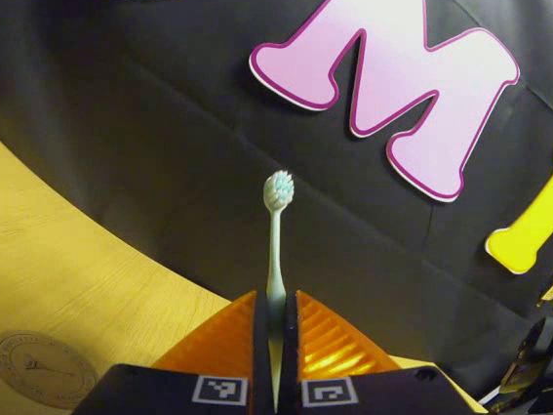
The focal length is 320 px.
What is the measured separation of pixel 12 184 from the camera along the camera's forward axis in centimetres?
35.1

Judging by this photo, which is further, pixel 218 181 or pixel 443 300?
pixel 443 300

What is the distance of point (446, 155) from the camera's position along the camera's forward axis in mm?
380

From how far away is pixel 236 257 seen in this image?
442 mm

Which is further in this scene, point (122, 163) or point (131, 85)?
point (122, 163)

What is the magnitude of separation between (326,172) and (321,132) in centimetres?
5.8

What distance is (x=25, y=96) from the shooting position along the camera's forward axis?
0.343 m

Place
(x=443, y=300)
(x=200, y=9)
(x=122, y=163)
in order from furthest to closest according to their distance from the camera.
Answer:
(x=443, y=300) → (x=122, y=163) → (x=200, y=9)

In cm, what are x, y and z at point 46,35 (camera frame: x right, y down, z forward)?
(-35.1, -26.8, 30.2)

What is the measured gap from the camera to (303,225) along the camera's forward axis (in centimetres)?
41.2

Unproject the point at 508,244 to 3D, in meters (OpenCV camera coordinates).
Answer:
(0.408, 0.095, 0.442)

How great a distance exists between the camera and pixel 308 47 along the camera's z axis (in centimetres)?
32.3

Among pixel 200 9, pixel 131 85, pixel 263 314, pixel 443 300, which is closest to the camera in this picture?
pixel 263 314

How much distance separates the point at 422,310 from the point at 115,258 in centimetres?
50.6

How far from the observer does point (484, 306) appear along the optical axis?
492 millimetres

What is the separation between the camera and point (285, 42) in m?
0.321

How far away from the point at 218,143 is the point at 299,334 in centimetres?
30.8

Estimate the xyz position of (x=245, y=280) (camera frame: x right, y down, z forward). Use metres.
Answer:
(-0.047, 0.127, 0.461)

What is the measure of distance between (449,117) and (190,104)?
1.126ft

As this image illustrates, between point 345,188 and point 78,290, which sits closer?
point 78,290

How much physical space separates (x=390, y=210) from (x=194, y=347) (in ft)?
1.190

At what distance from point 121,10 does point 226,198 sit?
12.72 inches

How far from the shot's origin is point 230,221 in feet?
1.363
